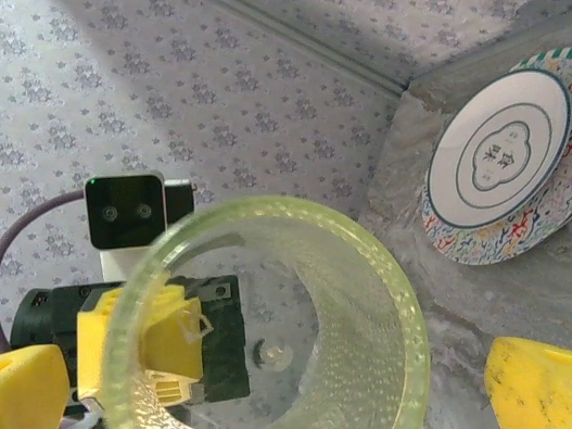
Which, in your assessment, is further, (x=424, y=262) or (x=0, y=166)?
(x=0, y=166)

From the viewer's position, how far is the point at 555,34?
0.528m

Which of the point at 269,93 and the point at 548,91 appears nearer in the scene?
the point at 548,91

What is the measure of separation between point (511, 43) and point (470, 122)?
147mm

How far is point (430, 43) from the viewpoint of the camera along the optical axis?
71.8 centimetres

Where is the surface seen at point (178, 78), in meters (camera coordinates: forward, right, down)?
(0.764, -0.198, -0.250)

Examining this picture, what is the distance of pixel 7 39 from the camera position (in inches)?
26.67

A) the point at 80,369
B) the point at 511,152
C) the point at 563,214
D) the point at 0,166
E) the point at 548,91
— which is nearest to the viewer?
the point at 80,369

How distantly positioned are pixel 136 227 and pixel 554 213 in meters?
0.390

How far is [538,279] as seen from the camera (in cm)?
42.7

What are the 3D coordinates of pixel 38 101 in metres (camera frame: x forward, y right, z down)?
(0.697, -0.421, -0.192)

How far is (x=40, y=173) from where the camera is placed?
27.67 inches

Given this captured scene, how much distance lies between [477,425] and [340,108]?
2.008 feet

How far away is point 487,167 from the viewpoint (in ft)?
1.699

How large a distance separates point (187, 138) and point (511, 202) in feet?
1.778

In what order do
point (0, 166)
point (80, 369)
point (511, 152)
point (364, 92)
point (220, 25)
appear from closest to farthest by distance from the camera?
point (80, 369)
point (511, 152)
point (0, 166)
point (220, 25)
point (364, 92)

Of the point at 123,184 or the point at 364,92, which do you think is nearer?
the point at 123,184

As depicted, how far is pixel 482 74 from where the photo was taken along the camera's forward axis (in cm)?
63.4

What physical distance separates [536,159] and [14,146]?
0.762 metres

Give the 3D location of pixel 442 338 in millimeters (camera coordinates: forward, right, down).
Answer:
(515, 186, 148)

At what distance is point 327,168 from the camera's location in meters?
0.862

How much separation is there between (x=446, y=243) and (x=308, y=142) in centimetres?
38.9

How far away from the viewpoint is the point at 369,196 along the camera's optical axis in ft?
2.674
